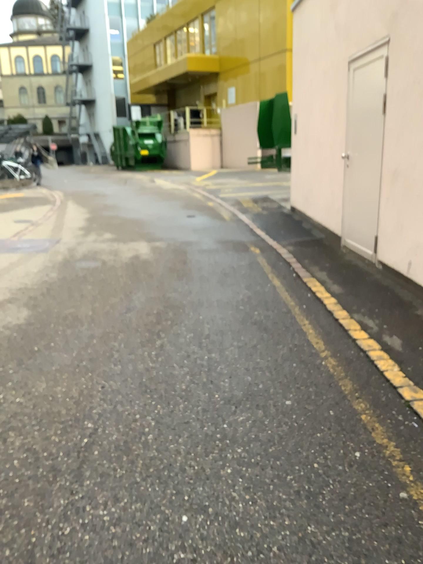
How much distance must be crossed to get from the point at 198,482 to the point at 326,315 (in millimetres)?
2101

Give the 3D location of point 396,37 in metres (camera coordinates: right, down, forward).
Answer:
(1.59, -2.04, 4.05)

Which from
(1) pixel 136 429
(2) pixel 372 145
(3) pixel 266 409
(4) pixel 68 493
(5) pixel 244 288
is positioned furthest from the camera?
(2) pixel 372 145

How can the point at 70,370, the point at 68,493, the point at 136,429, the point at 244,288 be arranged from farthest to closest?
the point at 244,288 > the point at 70,370 > the point at 136,429 > the point at 68,493

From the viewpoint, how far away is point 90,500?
5.98 feet

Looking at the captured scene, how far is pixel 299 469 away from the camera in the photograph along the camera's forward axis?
2018 millimetres

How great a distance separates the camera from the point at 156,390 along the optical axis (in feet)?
8.62

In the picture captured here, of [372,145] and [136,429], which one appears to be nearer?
[136,429]

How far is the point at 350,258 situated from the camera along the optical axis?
16.3ft

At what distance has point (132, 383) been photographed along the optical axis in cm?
270

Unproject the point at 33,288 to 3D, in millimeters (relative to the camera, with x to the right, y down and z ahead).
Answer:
(-1652, 119, 4398)

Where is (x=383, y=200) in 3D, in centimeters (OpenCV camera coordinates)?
(161, -70, 441)

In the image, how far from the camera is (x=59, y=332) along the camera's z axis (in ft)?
11.1

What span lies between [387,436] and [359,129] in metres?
3.64

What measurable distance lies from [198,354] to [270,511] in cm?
134

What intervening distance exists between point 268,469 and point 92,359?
143 cm

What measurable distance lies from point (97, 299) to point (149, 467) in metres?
2.22

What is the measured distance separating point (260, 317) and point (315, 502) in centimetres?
191

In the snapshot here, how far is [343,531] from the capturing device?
1698 mm

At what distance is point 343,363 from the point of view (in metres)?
2.95

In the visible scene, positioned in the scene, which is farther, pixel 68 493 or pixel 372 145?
pixel 372 145

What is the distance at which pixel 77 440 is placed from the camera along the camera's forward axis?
2184 millimetres

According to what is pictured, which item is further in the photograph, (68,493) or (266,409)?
(266,409)
